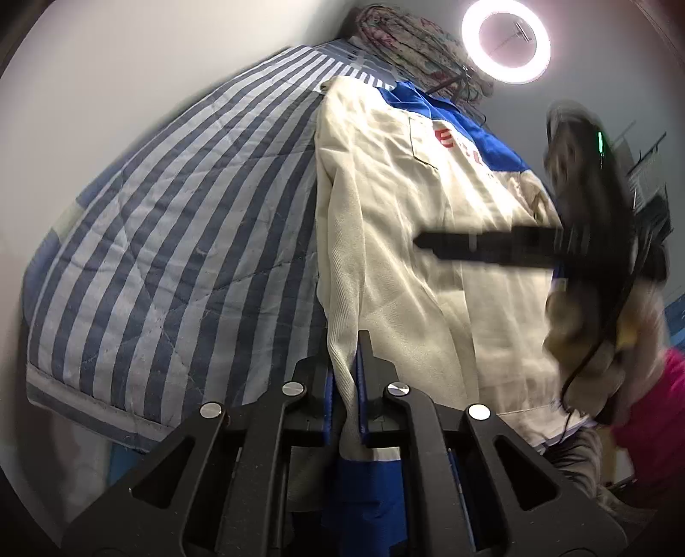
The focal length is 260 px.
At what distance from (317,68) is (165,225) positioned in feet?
1.52

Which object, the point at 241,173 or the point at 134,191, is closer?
the point at 134,191

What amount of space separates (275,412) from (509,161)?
2.532 ft

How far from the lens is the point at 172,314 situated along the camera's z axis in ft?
0.42

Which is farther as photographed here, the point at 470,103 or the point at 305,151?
the point at 470,103

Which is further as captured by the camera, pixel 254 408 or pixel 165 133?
pixel 165 133

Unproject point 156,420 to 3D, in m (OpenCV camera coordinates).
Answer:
(-0.096, 0.076, 0.094)

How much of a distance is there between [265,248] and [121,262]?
0.10m

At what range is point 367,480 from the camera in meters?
0.10

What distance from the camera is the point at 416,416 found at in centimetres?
6.4

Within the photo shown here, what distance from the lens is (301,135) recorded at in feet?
0.83

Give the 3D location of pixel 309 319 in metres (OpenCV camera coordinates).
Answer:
(-0.020, 0.030, 0.165)

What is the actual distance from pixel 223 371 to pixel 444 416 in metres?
0.11

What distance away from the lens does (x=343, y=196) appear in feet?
0.52

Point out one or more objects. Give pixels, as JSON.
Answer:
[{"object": "glaring ring light", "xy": [505, 42]}]

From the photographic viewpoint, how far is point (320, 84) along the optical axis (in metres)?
0.36

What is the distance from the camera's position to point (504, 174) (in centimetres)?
56.7

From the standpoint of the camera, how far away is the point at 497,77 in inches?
19.44
